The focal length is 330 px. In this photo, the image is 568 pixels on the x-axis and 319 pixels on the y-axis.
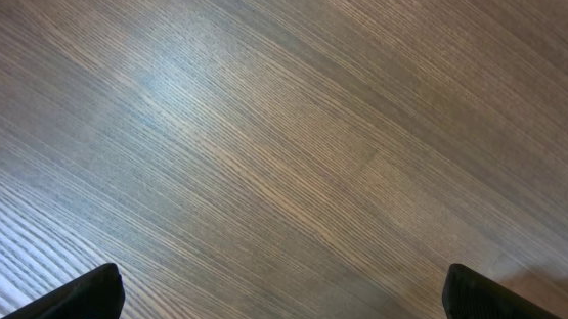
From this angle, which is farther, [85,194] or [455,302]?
[85,194]

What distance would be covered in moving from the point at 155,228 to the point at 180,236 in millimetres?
24

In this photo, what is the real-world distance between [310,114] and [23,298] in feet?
0.983

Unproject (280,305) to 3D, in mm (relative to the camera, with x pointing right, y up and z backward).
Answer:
(-3, -135, -305)

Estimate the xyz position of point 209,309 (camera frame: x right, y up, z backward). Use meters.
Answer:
(-0.068, -0.136, -0.299)

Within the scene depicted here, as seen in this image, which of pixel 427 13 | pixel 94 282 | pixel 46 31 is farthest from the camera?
pixel 427 13

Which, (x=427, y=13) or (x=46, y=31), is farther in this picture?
(x=427, y=13)

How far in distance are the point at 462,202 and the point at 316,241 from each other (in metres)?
0.148

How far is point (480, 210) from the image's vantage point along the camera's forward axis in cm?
32.3

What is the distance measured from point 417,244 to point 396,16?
8.62 inches

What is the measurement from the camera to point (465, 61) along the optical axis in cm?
32.2

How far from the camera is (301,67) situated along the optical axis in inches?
12.09

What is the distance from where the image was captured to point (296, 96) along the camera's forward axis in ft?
1.006

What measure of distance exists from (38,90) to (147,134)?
99mm

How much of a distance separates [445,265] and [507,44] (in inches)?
8.91

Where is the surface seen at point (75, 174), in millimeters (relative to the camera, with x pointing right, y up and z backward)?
(-182, -13, -289)

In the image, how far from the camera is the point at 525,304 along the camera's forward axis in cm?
6.8

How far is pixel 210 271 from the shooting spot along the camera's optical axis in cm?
29.9

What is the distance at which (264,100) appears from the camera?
0.997 feet

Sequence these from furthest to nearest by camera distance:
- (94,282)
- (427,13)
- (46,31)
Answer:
(427,13), (46,31), (94,282)

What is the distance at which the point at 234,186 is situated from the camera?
11.85 inches

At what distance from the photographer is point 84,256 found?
0.949ft

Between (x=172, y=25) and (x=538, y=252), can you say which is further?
(x=538, y=252)
